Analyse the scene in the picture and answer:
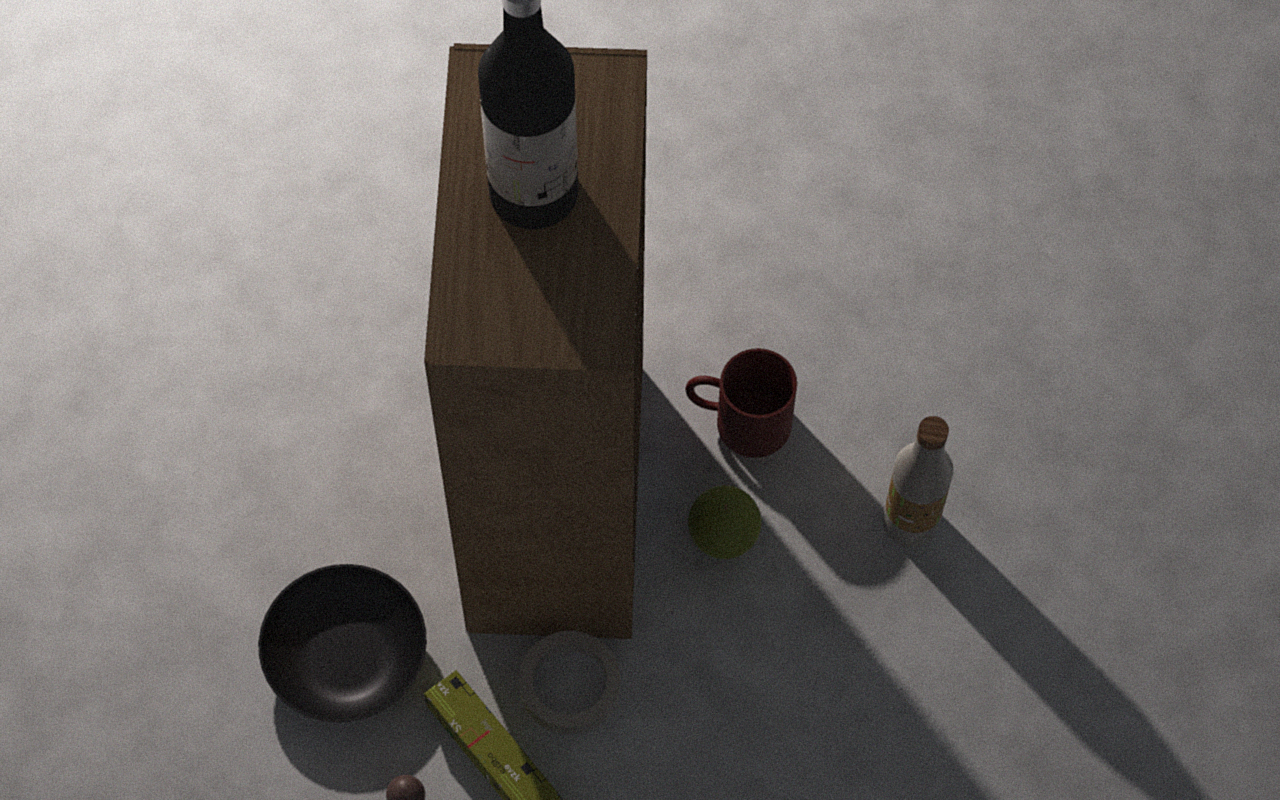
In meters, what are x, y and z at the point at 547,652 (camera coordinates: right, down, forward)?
(-0.095, 0.259, 2.708)

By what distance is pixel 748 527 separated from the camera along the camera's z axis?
107.24 inches

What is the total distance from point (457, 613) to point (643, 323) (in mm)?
359

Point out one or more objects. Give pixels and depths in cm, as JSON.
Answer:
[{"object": "mug", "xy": [752, 401], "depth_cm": 284.8}, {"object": "bottle", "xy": [529, 120], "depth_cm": 206.6}]

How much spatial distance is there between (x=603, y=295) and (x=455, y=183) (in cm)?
16.6

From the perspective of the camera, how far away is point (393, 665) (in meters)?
2.713

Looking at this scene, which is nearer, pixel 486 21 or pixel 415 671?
pixel 415 671

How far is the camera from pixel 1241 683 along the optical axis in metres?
2.717

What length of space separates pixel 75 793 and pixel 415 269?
2.232 feet

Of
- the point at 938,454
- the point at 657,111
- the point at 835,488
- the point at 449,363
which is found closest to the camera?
the point at 449,363

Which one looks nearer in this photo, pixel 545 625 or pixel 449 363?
pixel 449 363

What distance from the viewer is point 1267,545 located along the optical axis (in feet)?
9.131

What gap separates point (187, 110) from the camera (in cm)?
300.7

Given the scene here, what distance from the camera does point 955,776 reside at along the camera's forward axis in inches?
105.23

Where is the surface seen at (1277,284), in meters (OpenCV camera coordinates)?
(0.705, -0.128, 2.917)

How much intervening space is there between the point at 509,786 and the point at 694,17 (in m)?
0.958

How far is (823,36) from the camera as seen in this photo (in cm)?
305.4

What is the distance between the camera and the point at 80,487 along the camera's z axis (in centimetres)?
280.5
